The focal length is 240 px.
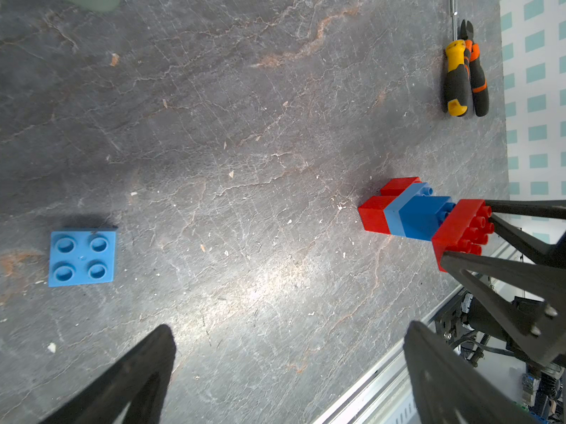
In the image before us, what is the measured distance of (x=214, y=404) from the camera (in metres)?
0.220

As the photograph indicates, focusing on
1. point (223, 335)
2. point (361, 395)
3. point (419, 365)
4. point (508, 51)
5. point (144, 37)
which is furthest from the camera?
point (508, 51)

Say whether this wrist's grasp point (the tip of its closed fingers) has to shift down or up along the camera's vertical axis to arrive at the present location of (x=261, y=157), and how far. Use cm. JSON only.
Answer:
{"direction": "up", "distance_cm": 9.9}

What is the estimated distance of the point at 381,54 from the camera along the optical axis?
1.017ft

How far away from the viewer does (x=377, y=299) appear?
328 mm

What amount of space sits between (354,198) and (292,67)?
15.8 cm

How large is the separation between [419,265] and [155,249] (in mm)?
374

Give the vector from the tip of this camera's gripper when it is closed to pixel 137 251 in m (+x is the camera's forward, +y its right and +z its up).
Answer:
(0.087, -0.113, 0.020)

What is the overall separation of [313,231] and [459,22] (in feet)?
1.505

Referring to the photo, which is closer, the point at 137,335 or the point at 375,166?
the point at 137,335

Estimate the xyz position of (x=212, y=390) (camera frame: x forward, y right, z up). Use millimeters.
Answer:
(219, -64, -151)

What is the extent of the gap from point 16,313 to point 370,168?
344 millimetres

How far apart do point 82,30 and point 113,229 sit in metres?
0.129

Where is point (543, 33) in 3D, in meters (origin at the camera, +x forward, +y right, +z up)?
(0.489, 0.559, 0.359)

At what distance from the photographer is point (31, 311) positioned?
15.7 centimetres

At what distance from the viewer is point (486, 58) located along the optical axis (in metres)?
0.474

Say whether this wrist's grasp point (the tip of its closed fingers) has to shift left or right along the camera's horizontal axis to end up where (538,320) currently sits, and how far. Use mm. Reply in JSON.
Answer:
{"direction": "right", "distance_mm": 160}

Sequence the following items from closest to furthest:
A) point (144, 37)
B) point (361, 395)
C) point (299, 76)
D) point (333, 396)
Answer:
point (144, 37) < point (299, 76) < point (333, 396) < point (361, 395)

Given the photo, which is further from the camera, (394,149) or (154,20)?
(394,149)

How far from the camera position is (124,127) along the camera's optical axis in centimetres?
17.5

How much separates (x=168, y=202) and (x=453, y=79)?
457mm

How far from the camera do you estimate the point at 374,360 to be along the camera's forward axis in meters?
0.330

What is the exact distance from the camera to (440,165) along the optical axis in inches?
15.63

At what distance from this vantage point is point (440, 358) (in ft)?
0.242

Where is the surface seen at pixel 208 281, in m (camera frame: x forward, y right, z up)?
(0.212, -0.066, -0.057)

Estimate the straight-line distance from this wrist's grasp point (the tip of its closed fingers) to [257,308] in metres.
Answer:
0.149

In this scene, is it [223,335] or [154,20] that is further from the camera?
[223,335]
